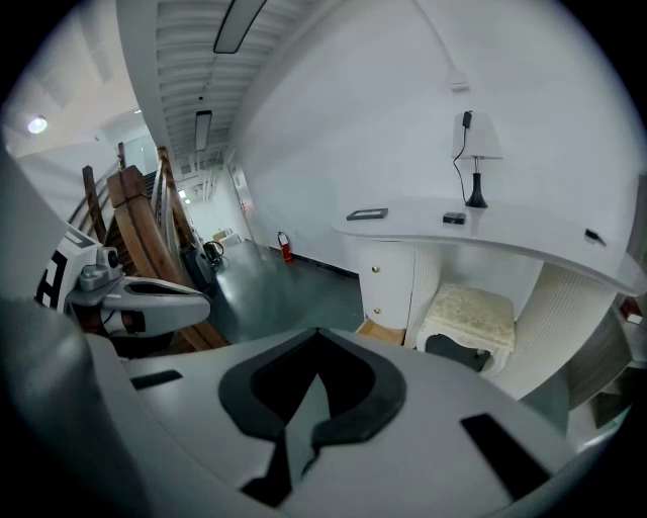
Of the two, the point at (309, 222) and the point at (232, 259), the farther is the point at (232, 259).
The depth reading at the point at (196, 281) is 1.7 m.
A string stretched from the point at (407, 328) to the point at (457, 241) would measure 0.5 m.
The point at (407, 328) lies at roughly 0.7 m from the camera.
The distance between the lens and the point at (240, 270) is 2.5 m.
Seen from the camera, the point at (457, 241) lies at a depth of 0.3 m.
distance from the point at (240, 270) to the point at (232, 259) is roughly 0.9 m
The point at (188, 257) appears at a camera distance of 1.6 m.
